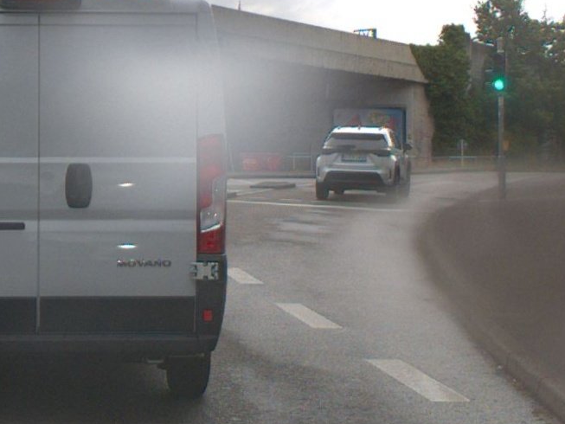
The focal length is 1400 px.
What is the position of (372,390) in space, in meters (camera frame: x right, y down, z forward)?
(0.52, 1.00, 8.53)

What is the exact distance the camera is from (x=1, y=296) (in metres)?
7.17

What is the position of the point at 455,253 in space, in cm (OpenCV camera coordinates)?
(194, 44, 1639)

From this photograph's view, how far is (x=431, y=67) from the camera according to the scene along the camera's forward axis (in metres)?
74.2

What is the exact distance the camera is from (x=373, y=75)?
235ft

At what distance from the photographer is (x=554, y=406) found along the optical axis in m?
8.31

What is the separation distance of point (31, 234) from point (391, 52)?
210ft

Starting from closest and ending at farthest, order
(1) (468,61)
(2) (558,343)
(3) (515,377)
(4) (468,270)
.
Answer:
(3) (515,377) → (2) (558,343) → (4) (468,270) → (1) (468,61)

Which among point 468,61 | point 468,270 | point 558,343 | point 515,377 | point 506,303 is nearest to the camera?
point 515,377

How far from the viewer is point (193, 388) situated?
7.34m

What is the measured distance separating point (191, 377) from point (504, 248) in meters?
10.0

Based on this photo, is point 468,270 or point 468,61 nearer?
point 468,270

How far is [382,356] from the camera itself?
990 cm

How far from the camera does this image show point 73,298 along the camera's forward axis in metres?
7.20

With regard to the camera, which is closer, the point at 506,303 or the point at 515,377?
the point at 515,377

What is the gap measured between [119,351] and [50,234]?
2.23ft

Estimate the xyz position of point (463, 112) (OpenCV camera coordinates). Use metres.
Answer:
(9.61, -5.11, 77.05)

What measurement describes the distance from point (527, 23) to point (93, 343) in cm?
7688

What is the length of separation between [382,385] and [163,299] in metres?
1.91

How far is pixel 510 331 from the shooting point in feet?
34.3

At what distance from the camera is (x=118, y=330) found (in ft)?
23.9

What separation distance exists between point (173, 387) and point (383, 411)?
4.08 feet

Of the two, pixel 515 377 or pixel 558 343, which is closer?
pixel 515 377
